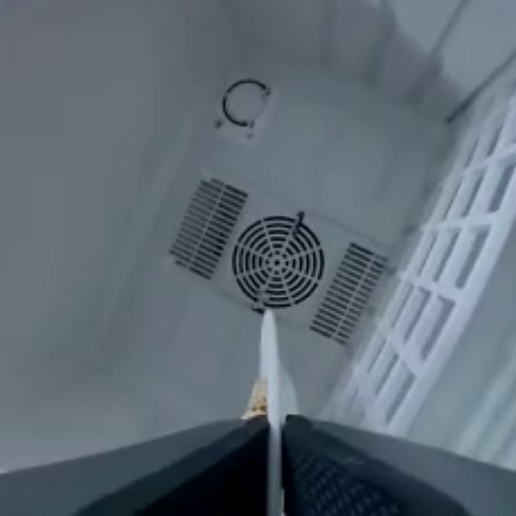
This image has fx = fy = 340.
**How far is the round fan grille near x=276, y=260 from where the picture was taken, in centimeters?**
Around 30.3 cm.

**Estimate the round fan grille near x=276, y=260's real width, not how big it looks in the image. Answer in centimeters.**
Around 8.3 cm.

